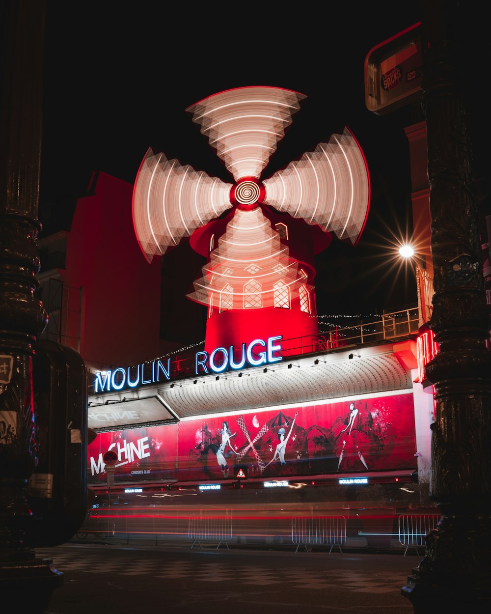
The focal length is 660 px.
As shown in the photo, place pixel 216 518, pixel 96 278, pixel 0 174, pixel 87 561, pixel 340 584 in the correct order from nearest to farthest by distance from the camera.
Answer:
pixel 0 174 → pixel 340 584 → pixel 87 561 → pixel 216 518 → pixel 96 278

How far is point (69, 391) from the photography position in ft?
9.73

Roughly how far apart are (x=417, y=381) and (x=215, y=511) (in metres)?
5.85

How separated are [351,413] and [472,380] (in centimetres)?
1549

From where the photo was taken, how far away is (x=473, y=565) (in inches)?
127

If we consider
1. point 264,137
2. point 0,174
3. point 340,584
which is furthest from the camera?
point 264,137

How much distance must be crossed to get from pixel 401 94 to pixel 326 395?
15262mm

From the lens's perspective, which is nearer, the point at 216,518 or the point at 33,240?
the point at 33,240

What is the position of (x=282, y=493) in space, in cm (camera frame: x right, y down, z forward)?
(104, 520, 1842)

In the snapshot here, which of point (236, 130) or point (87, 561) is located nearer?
point (87, 561)

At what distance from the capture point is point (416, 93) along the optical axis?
4.49 meters

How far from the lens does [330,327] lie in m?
25.2

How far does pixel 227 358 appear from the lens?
20.6m

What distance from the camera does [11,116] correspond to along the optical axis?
3217 millimetres

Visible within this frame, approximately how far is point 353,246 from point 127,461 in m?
11.9

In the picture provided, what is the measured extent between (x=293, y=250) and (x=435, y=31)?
17.9m

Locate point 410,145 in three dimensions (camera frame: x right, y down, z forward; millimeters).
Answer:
(4496, -4402, 18000)

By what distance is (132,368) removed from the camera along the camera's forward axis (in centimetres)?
2494

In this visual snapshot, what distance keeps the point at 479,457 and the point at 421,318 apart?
43.1 feet

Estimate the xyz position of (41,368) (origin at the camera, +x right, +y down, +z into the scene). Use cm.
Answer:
(-93, 28, 300)

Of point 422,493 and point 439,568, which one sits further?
point 422,493

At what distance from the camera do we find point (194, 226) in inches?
917

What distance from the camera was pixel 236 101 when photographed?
21938 mm
